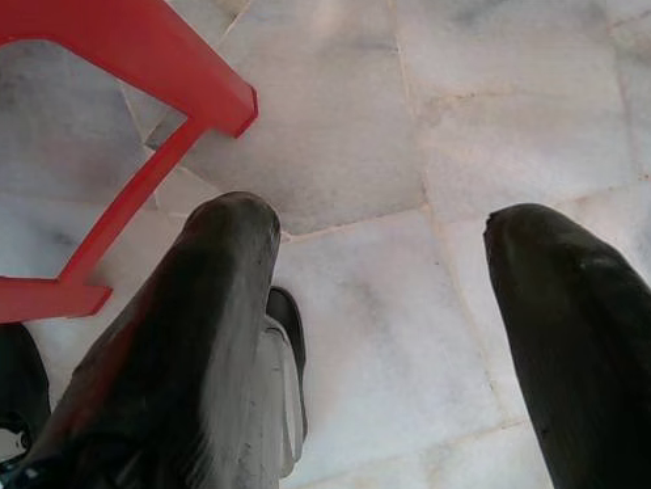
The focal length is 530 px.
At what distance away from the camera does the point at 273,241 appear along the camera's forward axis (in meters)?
0.154

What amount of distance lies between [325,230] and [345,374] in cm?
17.1

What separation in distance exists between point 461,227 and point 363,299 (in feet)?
0.480

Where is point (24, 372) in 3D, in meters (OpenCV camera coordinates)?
(-0.336, 0.143, 0.617)

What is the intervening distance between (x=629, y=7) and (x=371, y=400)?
0.581 meters

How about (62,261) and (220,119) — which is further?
(62,261)

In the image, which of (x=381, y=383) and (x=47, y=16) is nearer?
(x=47, y=16)

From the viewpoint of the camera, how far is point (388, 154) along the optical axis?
0.626 metres

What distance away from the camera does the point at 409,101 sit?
0.625 metres

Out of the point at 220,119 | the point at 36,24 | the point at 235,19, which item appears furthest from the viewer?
the point at 235,19

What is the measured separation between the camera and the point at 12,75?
62.4 cm

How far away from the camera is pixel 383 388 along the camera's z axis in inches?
24.87

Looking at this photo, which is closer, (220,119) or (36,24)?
(36,24)

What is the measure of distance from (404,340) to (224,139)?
31.8 cm

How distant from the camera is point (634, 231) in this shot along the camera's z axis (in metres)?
0.634

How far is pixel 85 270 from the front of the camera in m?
0.519

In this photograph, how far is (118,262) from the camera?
2.062 feet

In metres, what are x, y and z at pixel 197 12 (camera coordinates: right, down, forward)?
(-0.152, -0.276, 0.621)

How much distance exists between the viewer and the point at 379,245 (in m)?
0.629

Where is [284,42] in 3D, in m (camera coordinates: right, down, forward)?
(-0.048, -0.241, 0.622)

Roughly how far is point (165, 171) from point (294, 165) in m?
0.166

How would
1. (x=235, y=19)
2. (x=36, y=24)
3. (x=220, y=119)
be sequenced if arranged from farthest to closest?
(x=235, y=19), (x=220, y=119), (x=36, y=24)

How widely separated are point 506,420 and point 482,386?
0.050 m
